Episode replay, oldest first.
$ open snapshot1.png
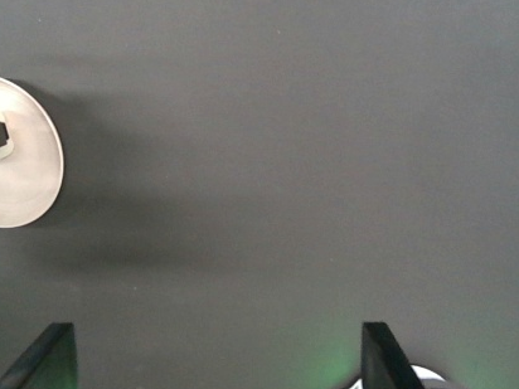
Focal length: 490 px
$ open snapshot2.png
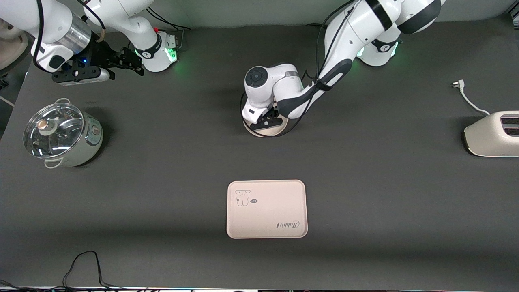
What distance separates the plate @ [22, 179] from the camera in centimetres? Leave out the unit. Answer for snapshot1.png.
61.6

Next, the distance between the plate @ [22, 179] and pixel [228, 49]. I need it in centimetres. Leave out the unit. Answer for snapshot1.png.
31.5

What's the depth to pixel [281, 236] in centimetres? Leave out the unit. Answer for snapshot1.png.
61.3

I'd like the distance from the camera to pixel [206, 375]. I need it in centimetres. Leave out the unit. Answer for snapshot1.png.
69.7

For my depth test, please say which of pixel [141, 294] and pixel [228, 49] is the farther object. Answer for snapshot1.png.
pixel [141, 294]

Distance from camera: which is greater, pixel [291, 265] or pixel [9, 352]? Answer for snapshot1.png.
pixel [9, 352]

